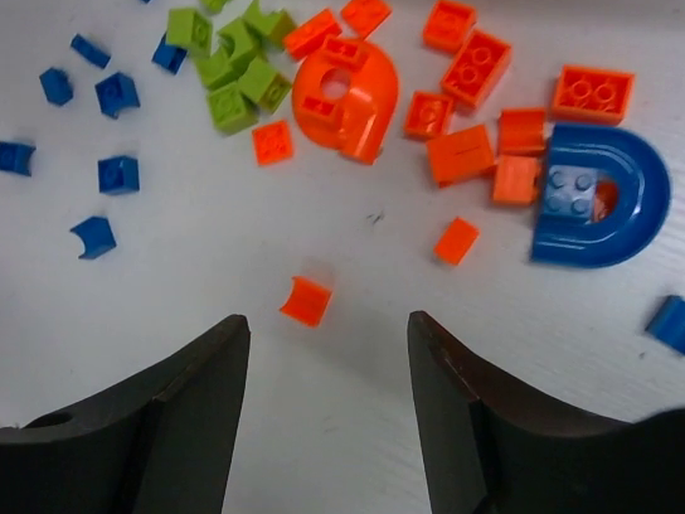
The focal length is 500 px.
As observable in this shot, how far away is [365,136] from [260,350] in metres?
0.101

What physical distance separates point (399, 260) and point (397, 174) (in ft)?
0.114

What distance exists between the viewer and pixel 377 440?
7.83 inches

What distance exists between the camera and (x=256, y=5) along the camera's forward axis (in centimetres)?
20.7

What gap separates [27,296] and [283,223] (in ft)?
0.487

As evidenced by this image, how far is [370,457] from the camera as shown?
0.654 ft

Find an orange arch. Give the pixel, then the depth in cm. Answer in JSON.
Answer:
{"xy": [345, 98], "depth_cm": 19.6}

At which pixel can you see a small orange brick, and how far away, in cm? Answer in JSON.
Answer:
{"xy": [306, 300], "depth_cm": 20.6}

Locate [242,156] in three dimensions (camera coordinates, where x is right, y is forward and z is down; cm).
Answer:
(-4.5, 22.2, -4.5)

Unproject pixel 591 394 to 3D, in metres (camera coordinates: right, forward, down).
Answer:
(0.089, 0.177, 0.050)

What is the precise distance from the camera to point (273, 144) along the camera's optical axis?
215 mm

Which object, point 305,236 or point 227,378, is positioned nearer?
point 227,378

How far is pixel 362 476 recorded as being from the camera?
0.200 metres

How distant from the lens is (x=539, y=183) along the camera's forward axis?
174 millimetres

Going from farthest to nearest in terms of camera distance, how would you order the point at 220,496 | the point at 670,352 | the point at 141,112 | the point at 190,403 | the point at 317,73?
the point at 141,112 → the point at 317,73 → the point at 670,352 → the point at 220,496 → the point at 190,403

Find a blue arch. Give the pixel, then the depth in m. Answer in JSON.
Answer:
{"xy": [602, 193], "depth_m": 0.169}

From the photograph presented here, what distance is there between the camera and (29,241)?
0.257m

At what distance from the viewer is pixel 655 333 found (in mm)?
167

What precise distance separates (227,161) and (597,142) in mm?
150
